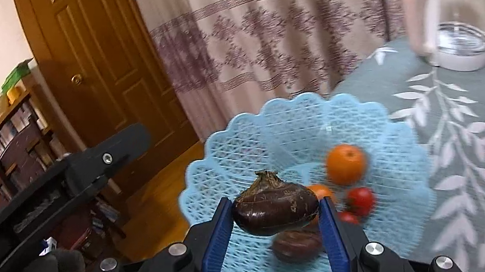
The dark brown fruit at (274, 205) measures 4 cm across.
